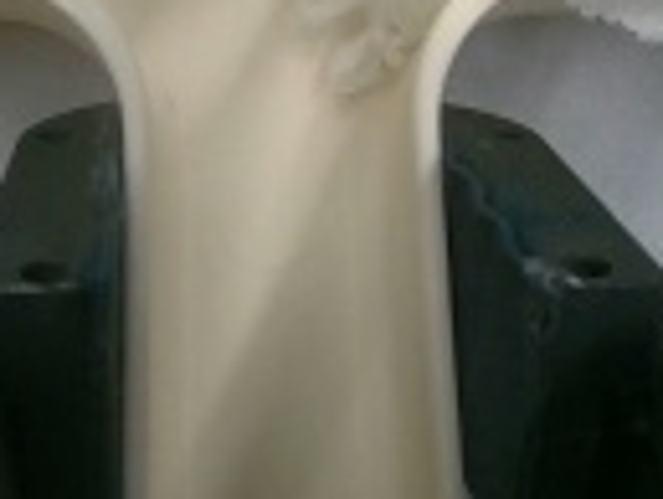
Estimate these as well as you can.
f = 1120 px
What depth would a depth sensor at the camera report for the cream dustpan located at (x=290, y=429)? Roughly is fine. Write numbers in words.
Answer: ninety-seven millimetres
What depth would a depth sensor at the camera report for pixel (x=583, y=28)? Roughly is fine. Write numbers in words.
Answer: one hundred seventeen millimetres
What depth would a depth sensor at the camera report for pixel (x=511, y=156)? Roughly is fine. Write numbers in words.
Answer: eighty-five millimetres
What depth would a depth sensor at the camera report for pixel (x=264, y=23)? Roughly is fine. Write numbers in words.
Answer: one hundred millimetres
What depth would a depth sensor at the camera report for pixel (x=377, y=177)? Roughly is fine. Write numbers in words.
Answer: ninety-eight millimetres
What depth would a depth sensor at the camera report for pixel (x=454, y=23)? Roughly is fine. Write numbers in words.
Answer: eighty-three millimetres
